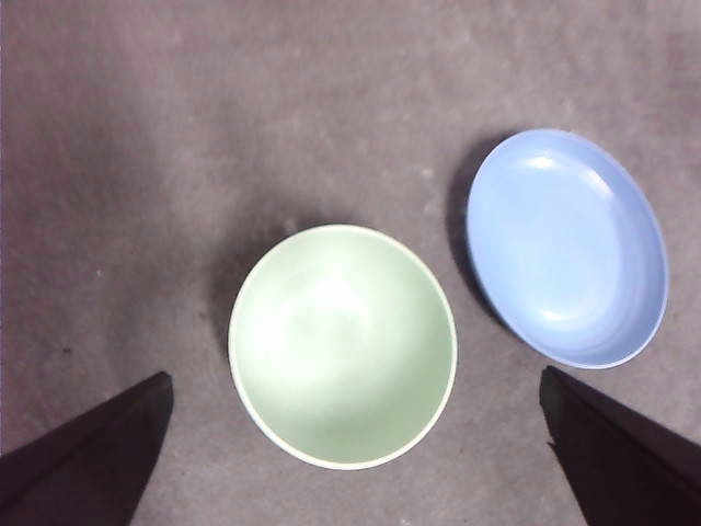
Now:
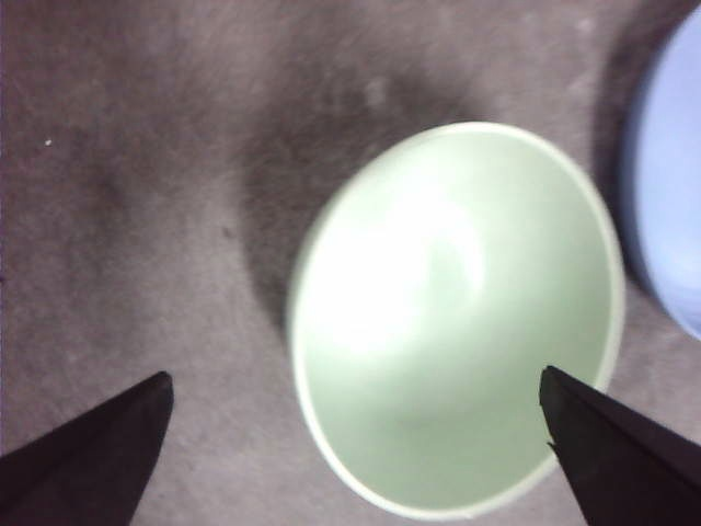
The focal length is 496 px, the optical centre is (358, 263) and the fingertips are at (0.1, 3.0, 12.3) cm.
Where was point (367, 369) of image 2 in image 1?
[296, 389]
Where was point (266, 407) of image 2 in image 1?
[233, 430]
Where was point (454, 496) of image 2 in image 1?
[369, 454]
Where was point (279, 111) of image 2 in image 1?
[231, 242]
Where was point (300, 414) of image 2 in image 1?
[254, 426]
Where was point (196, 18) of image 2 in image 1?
[181, 199]
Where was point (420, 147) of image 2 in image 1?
[302, 242]
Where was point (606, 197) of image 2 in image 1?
[466, 273]
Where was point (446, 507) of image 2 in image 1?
[363, 460]
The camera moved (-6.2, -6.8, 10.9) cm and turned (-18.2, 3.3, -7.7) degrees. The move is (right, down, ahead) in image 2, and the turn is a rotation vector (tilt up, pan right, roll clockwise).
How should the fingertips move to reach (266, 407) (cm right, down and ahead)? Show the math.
Match in image 1: (233, 430)
Lens distortion: small
Without the rotation = (233, 430) rotated by (18.2, -3.3, 7.7) degrees = (198, 249)
Disparity in y = 249 − 407 = -158 px
Pixels from centre = 249 − 263 = -14 px
Depth = (focal length × move down − pixels from centre × move ahead) / disparity = (496 × (-6.8) − (-14) × 10.9) / (-158) = (-3372.8 − (-152.6)) / (-158) = -3220.2 / (-158) = 20.4 cm
Right of the camera = (x − centre x) × depth / focal length = (266 − 358) × 20.4 / 496 = -3.8 cm
Down from the camera = (y − centre y) × depth / focal length = (407 − 263) × 20.4 / 496 = 5.9 cm
From the fingertips = (right, down, depth) − fingertips = (-3.8, 5.9, 20.4) − (0.1, 3.0, 12.3) = (-3.9, 2.9, 8.1) cm
Between the fingers? no
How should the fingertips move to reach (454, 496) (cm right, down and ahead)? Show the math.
Match in image 1: (369, 454)
Lens distortion: small
Without the rotation = (369, 454) rotated by (18.2, -3.3, 7.7) degrees = (327, 286)
Disparity in y = 286 − 496 = -210 px
Pixels from centre = 286 − 263 = 23 px
Depth = (focal length × move down − pixels from centre × move ahead) / disparity = (496 × (-6.8) − 23 × 10.9) / (-210) = (-3372.8 − 250.7) / (-210) = -3623.5 / (-210) = 17.3 cm
Right of the camera = (x − centre x) × depth / focal length = (454 − 358) × 17.3 / 496 = 3.3 cm
Down from the camera = (y − centre y) × depth / focal length = (496 − 263) × 17.3 / 496 = 8.1 cm
From the fingertips = (right, down, depth) − fingertips = (3.3, 8.1, 17.3) − (0.1, 3.0, 12.3) = (3.2, 5.1, 5.0) cm
Between the fingers? no
